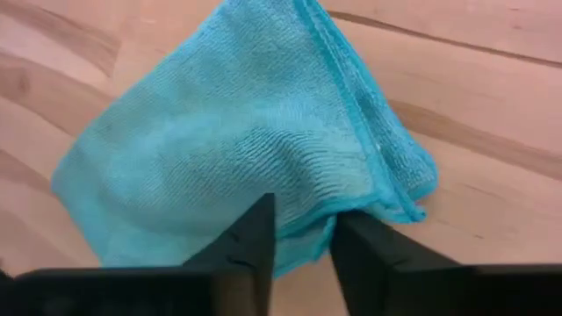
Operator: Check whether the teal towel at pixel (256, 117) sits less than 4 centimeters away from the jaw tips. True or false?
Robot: False.
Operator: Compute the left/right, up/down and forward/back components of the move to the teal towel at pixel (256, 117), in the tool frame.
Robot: 2.3 centimeters to the left, 2.3 centimeters up and 4.8 centimeters forward.
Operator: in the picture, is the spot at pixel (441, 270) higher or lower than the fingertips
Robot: Lower.
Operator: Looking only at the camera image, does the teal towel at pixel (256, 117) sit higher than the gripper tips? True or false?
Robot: True.
